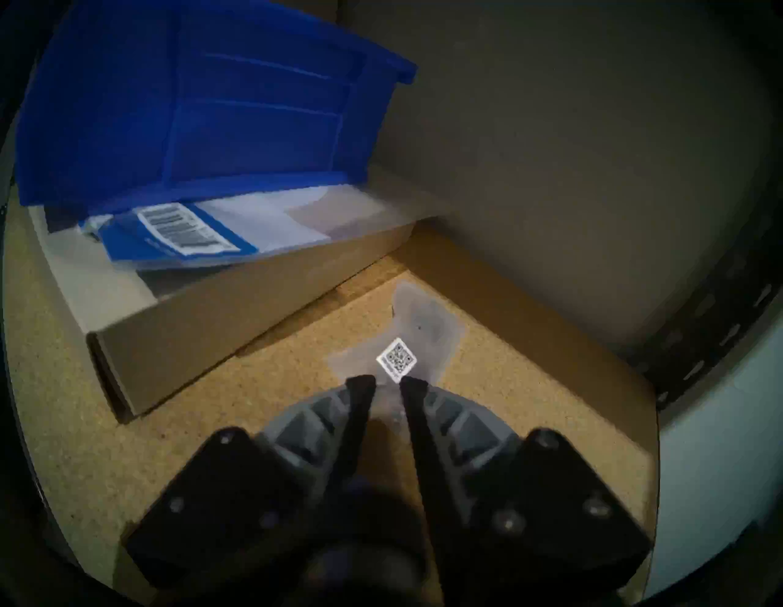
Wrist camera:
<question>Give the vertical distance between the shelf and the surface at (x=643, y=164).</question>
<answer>roughly 13.1 cm</answer>
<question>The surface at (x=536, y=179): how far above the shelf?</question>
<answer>roughly 8.1 cm</answer>
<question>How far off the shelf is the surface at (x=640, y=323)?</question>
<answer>roughly 2.9 cm</answer>
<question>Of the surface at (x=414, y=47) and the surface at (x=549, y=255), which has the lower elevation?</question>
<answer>the surface at (x=549, y=255)</answer>
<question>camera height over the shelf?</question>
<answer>roughly 11.0 cm</answer>
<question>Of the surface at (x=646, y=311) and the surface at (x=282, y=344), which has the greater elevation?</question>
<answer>the surface at (x=646, y=311)</answer>
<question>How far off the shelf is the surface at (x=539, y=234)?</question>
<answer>roughly 4.3 cm</answer>
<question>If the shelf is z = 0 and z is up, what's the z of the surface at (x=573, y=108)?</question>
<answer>roughly 14.1 cm</answer>
